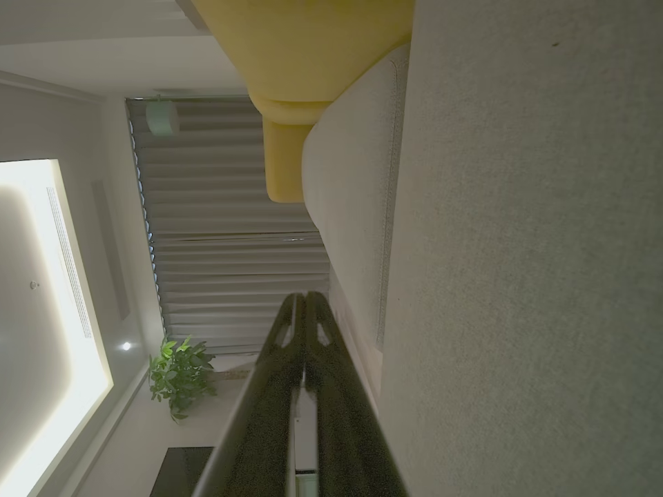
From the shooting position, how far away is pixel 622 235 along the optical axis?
13.0 cm

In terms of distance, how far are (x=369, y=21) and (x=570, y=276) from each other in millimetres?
540

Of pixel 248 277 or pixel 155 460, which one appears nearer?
pixel 155 460

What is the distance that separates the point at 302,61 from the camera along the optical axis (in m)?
0.785

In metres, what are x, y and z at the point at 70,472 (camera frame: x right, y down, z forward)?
(-2.135, 1.835, 2.421)

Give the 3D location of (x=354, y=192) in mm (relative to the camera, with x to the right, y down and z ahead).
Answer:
(43, -108, 679)

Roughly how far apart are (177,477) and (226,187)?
106.50 inches

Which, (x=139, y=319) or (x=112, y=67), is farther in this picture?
(x=139, y=319)

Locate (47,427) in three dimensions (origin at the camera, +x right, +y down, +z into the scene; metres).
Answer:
(-2.396, 1.507, 2.509)

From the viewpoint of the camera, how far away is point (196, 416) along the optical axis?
3.112 m

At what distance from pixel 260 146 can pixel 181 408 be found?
277.2 centimetres

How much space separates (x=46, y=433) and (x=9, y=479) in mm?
449

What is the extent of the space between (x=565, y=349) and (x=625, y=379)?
1.02 inches

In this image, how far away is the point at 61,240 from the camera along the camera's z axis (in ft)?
9.132

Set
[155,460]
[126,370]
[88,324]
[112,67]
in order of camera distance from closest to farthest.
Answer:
1. [112,67]
2. [155,460]
3. [88,324]
4. [126,370]

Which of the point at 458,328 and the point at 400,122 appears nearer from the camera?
the point at 458,328

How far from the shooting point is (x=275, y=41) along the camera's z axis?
0.649 metres

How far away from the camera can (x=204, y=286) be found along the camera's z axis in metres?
3.860

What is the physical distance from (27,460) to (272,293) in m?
2.635

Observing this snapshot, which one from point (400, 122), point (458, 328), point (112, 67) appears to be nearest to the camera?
point (458, 328)

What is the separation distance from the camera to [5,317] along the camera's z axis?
218.5cm

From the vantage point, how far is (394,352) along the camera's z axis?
376mm

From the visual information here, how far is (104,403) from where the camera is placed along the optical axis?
10.013 ft
